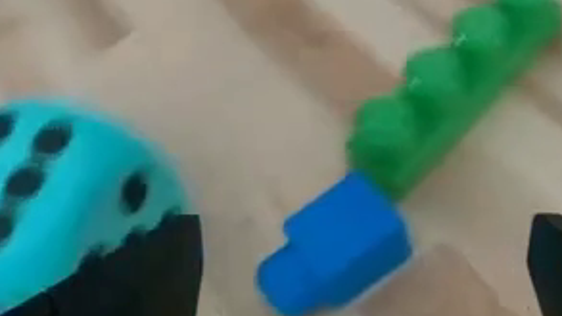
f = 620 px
Q1. the depth at the spot at [263, 309]? Answer in a sentence.
A1. From the lens, the spot at [263, 309] is about 26.5 cm away.

Q2. What distance is the spot at [177, 69] from the camera at? Tell me briefly.
A2. The depth of the spot at [177, 69] is 35.8 cm.

Q3. Could you check if the spot at [350, 226] is closer to the camera than 50 cm? (yes/no)
A3. yes

Q4. I want to know how far the spot at [543, 248] is from the spot at [125, 94]. Answer in a sentence.
A4. A straight line from the spot at [543, 248] to the spot at [125, 94] would be 29.4 cm long.

Q5. Guess how far the spot at [543, 248] is from the lens. Answer in a sentence.
A5. Relative to the camera, the spot at [543, 248] sits at a depth of 10.0 cm.

Q6. The spot at [125, 94] is how far from the camera? Answer in a sentence.
A6. From the viewpoint of this photo, the spot at [125, 94] is 35.8 cm away.

Q7. Would you say the spot at [0, 198] lies more than 9 cm from where the camera is? (yes/no)
A7. yes

Q8. Can you tell how far the spot at [54, 152] is from the camera? Answer in a sentence.
A8. Looking through the camera, the spot at [54, 152] is about 23.4 cm away.

